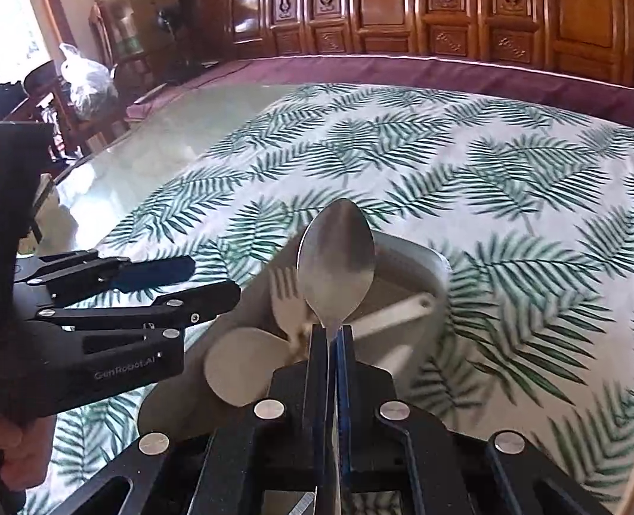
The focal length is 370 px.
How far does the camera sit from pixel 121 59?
146.6 centimetres

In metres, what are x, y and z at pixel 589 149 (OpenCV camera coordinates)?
(0.355, -0.139, 0.367)

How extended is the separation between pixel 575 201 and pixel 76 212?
29.05 inches

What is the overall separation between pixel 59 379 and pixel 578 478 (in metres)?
0.269

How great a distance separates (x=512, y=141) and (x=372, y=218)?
232mm

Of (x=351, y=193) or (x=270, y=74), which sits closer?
(x=351, y=193)

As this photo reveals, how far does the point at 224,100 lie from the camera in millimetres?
760

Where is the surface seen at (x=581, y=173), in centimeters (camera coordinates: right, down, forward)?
(30.7, -9.5, 33.9)

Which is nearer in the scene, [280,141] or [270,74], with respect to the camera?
[280,141]

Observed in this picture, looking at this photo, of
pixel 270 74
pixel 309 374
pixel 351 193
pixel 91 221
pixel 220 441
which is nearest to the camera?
pixel 220 441

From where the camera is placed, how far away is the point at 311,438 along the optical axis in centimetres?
7.5

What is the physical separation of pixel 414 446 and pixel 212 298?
14.5 centimetres

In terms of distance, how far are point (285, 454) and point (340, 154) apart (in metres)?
0.431

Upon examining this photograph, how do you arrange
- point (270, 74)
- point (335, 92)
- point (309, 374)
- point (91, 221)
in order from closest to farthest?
point (309, 374), point (91, 221), point (335, 92), point (270, 74)

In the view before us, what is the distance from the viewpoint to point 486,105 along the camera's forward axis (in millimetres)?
486

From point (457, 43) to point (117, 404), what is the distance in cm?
128.5

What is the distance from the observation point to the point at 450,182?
1.231 feet

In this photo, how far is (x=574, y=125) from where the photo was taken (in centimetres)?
41.1

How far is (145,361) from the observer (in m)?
0.126

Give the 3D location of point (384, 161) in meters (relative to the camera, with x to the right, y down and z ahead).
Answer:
(0.082, -0.116, 0.431)

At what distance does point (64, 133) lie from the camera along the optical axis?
45.29 inches

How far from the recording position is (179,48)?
1541 mm

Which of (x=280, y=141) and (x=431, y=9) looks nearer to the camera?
(x=280, y=141)
